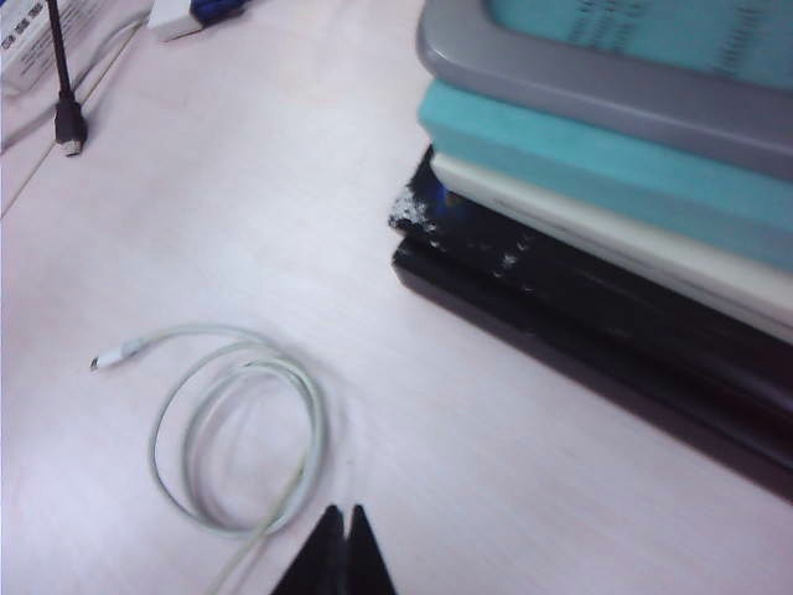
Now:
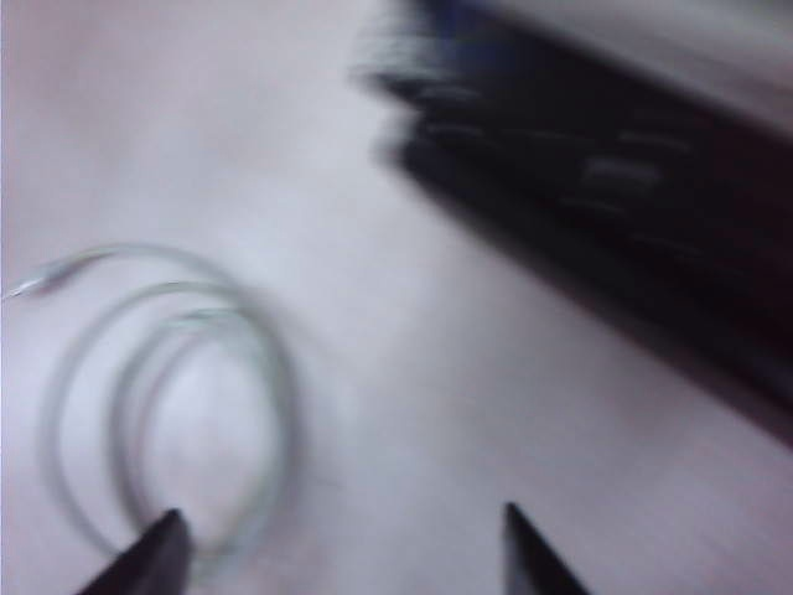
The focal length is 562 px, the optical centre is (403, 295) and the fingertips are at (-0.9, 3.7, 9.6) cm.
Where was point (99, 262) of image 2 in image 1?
[168, 340]
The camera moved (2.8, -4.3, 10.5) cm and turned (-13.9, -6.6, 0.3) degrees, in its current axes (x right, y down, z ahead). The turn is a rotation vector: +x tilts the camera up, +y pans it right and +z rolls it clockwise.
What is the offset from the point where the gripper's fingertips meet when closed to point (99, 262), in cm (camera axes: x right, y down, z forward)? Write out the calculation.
In image 1: (168, 340)
Lens distortion: small
With the camera's turn undone = (168, 340) rotated by (13.9, 6.6, -0.3) degrees = (239, 205)
Parallax in x = 239 - 99 = 140 px
Pixels from centre = 239 - 403 = -164 px
Depth = (focal length * move right - pixels from centre * move ahead) / parallax = (562 * 2.8 - (-164) * 10.5) / 140 = (1573.6 - (-1722)) / 140 = 3295.6 / 140 = 23.5 cm
Right of the camera = (x - centre x) * depth / focal length = (99 - 403) * 23.5 / 562 = -12.7 cm
Down from the camera = (y - centre y) * depth / focal length = (262 - 295) * 23.5 / 562 = -1.4 cm
Offset = (right, down, depth) - fingertips = (-12.7, -1.4, 23.5) - (-0.9, 3.7, 9.6) = (-11.8, -5.1, 13.9) cm
Would closing now pinch that exact spot? no
